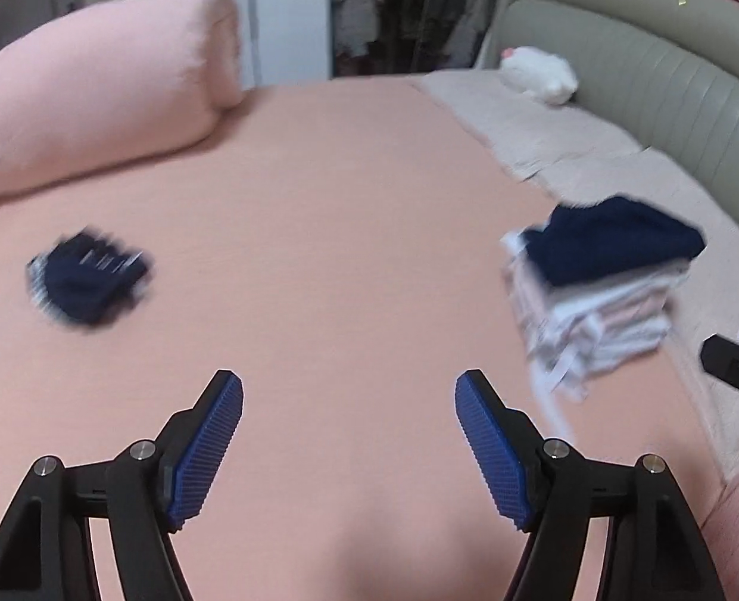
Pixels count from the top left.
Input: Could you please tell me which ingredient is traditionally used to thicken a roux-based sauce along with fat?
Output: Flour
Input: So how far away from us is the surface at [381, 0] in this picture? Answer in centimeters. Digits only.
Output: 144.3
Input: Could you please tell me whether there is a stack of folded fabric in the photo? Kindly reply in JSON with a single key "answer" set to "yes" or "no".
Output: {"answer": "yes"}
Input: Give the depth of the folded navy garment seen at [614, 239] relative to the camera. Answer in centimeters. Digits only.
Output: 33.8
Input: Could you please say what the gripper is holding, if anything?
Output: Nothing; it's empty
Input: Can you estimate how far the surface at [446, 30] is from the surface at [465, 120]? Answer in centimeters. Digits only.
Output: 127.5
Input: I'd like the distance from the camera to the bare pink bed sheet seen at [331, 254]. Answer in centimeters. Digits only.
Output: 51.4
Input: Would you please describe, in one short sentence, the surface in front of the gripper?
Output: It is a bed covered with a pinkish-peach sheet.
